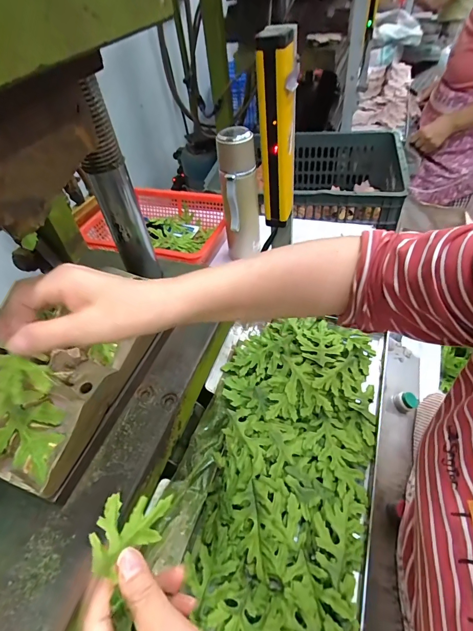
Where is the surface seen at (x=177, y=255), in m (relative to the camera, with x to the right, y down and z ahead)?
(-0.105, -0.108, 0.618)

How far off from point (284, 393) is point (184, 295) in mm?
249

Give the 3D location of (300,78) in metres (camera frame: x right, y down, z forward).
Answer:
(0.262, -0.975, 1.411)

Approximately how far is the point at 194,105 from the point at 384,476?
1427 mm

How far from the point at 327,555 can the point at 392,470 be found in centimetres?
16.5

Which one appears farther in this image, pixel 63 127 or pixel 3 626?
pixel 3 626

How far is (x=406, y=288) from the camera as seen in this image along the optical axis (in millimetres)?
285

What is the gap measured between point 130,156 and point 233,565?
1.893 m

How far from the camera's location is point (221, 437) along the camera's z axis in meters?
0.465

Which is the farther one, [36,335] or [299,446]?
[299,446]

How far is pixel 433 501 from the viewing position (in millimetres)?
266

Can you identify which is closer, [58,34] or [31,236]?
[58,34]

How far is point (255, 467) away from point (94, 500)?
179mm

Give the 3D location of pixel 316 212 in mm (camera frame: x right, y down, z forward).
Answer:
(237, -305, 1015)

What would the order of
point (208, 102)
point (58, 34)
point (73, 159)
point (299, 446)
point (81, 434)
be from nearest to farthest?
point (58, 34) → point (73, 159) → point (81, 434) → point (299, 446) → point (208, 102)

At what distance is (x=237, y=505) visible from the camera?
0.382 metres

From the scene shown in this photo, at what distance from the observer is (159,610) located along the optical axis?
199mm

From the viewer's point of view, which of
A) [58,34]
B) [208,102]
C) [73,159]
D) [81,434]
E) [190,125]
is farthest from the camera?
[190,125]

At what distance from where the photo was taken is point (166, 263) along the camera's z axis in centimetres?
57.4

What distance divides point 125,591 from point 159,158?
1918 mm

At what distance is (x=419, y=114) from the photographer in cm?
119.2

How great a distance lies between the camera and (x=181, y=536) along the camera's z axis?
39.2 centimetres

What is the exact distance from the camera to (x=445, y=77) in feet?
3.227
